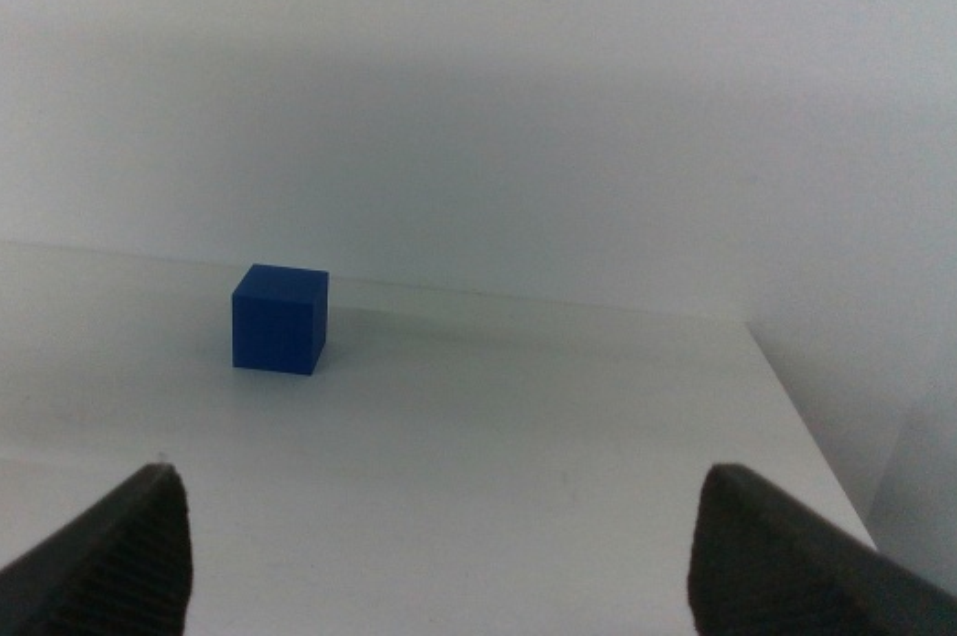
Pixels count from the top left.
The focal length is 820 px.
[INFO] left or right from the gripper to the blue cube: Left
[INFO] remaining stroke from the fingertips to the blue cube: 366 millimeters
